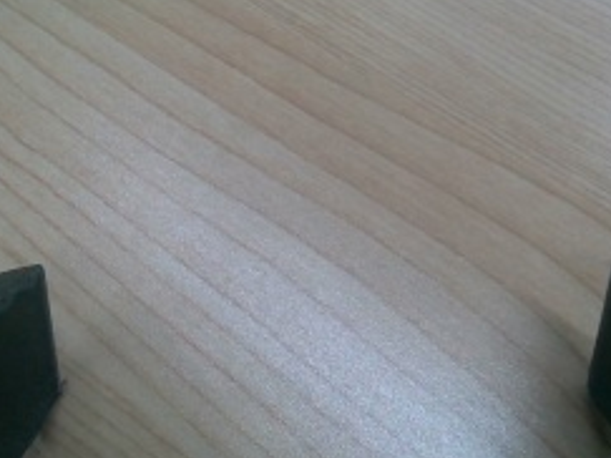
Looking at this photo, what's the depth of point [456, 106]?
a) 718 mm
b) 128 mm
c) 404 mm
d) 228 mm
Answer:
b)
Please report the distance between the lens and point [534, 215].
a) 57 mm
b) 28 mm
c) 115 mm
d) 234 mm
Answer:
c)
What's the range from the camera to point [436, 96]?
a) 129 mm
b) 267 mm
Answer:
a)
Depth to point [594, 1], please.
a) 209 mm
b) 148 mm
Answer:
b)
